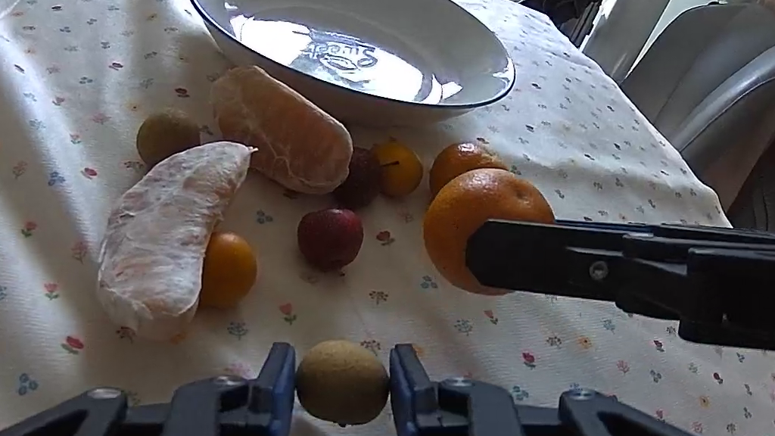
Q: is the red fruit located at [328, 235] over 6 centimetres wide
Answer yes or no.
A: no
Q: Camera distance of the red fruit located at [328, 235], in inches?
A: Estimated at 8.3 inches.
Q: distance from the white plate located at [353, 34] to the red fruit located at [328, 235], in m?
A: 0.207 metres or so.
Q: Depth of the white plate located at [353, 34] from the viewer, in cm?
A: Depth: 36.9 centimetres.
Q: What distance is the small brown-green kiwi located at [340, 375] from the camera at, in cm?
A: The small brown-green kiwi located at [340, 375] sits about 13.3 centimetres away.
